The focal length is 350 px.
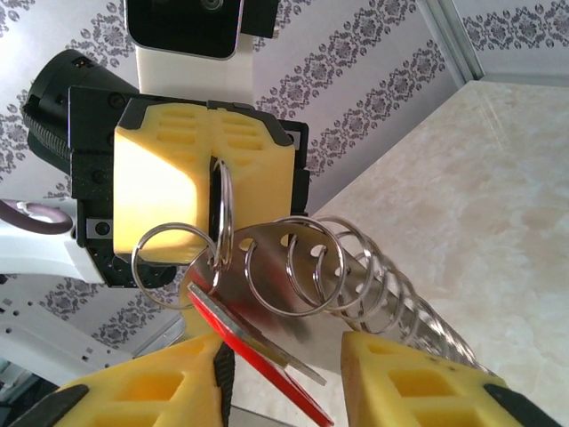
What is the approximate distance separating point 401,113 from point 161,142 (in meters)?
0.731

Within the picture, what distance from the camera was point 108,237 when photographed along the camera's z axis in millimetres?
155

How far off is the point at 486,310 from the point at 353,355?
0.348 metres

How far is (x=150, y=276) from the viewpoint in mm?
258

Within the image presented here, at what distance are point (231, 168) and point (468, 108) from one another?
0.664m

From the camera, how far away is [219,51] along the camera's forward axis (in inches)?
5.66

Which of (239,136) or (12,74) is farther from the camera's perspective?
(12,74)

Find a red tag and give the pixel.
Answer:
[259, 365]

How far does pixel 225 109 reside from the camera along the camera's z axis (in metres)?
0.131

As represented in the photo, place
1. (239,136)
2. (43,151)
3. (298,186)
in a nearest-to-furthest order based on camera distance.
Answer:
1. (239,136)
2. (298,186)
3. (43,151)

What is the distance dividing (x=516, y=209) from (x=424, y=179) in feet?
0.558

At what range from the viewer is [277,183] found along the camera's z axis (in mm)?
98

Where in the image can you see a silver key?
(268, 342)

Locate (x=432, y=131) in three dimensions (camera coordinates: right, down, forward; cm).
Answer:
(27.7, -16.1, 65.1)

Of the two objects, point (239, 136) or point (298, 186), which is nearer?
point (239, 136)

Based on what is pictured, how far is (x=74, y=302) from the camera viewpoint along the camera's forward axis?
2.460 ft

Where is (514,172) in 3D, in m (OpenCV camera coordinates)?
(0.305, -0.060, 0.460)

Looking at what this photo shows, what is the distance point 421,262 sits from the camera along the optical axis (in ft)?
1.508

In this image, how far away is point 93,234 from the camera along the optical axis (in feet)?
0.499

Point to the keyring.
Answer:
[356,277]
